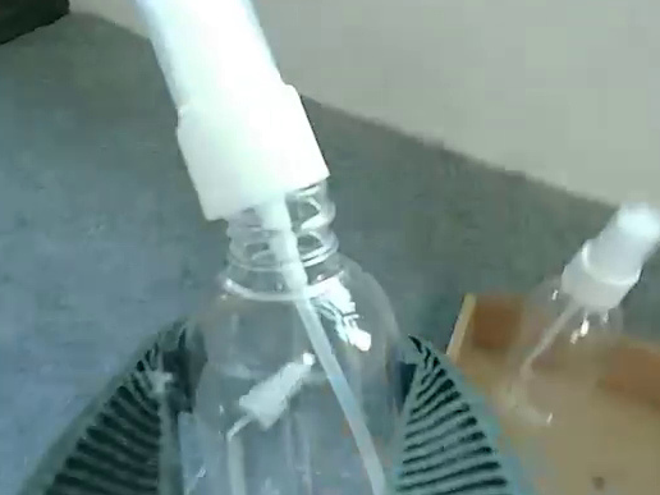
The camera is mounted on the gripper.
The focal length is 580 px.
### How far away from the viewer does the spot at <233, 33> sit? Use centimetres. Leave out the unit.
8.7

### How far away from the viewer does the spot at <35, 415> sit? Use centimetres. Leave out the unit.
31.4

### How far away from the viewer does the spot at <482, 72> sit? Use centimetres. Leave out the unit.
40.9

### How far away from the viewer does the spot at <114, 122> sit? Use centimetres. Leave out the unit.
49.7

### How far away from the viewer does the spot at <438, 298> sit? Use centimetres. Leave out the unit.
36.4

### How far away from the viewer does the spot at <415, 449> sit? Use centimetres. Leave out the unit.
9.0

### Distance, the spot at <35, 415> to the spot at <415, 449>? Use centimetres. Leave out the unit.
29.0

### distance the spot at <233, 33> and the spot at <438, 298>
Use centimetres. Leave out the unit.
29.6

